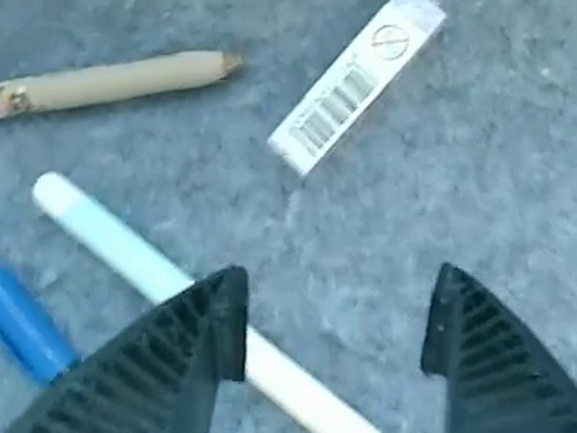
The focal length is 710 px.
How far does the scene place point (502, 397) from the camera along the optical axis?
0.10 meters

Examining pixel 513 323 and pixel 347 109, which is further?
pixel 347 109

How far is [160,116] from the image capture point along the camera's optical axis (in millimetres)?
224

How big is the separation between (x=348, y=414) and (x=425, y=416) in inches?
0.91

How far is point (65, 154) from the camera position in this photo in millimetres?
231

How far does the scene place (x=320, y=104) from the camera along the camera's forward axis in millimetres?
199

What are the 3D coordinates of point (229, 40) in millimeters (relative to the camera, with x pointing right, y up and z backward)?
(-19, 56, -219)

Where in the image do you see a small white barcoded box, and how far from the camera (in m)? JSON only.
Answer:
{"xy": [356, 79], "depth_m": 0.197}

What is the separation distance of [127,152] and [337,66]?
7.5 centimetres

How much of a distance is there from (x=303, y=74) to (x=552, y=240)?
3.47 inches

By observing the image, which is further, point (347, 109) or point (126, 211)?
point (126, 211)

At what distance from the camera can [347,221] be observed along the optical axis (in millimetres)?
214

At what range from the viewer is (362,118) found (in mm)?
212

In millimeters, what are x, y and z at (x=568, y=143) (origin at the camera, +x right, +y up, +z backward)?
(80, 21, -201)

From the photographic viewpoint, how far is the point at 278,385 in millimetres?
211

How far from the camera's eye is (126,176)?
0.23m

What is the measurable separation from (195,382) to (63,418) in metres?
0.02

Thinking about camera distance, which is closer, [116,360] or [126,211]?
[116,360]

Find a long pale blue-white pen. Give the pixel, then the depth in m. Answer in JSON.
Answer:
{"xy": [118, 240], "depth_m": 0.218}
